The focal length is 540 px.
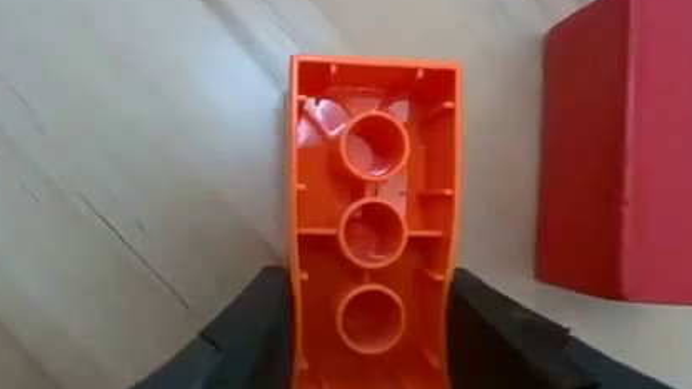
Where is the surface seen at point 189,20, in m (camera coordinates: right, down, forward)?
(-0.035, -0.039, 0.120)

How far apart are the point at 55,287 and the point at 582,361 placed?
0.10 meters

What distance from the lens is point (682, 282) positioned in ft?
0.34

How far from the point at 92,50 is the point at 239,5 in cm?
3.4

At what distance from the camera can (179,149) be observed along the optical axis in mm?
118

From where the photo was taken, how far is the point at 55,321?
112 mm

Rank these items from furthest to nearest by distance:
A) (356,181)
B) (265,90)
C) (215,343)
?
(265,90), (356,181), (215,343)

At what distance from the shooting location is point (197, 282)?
0.385 feet

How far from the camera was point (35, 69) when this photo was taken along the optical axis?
0.374 ft

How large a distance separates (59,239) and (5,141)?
2.4cm

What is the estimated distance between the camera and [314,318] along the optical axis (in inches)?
4.03

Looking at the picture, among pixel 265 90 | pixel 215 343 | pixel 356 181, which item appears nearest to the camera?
pixel 215 343

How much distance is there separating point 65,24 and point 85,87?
0.01m

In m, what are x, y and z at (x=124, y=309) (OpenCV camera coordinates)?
(-0.048, 0.025, 0.114)

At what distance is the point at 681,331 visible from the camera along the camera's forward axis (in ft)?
0.44

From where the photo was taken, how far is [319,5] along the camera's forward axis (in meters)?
0.12

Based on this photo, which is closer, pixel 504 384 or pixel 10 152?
pixel 504 384

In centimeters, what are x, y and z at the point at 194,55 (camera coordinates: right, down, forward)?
(-3.4, -3.1, 11.9)

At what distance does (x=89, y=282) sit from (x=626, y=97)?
11.4cm

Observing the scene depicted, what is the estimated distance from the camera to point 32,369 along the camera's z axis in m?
0.11

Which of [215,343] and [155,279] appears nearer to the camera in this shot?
[215,343]

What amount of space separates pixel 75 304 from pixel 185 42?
0.203ft

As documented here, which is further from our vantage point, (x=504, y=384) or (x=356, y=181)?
(x=356, y=181)
